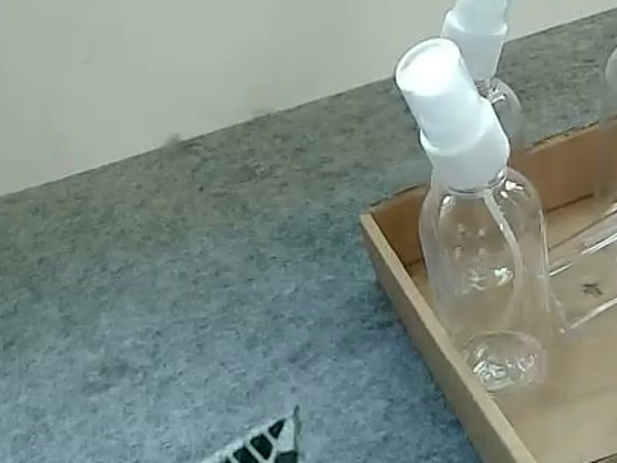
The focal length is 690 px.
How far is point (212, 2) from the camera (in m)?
0.415
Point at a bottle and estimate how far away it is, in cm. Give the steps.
Pixel: (482, 221)
Endpoints: (419, 223), (540, 206)
Apparent size = √((540 - 419)² + (223 - 206)²) = 122 px
True size ≈ 4.0 cm
Depth = focal length × true size / apparent size = 690 × 4.0 / 122 = 22.6 cm
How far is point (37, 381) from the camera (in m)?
0.338
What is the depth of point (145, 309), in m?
0.357
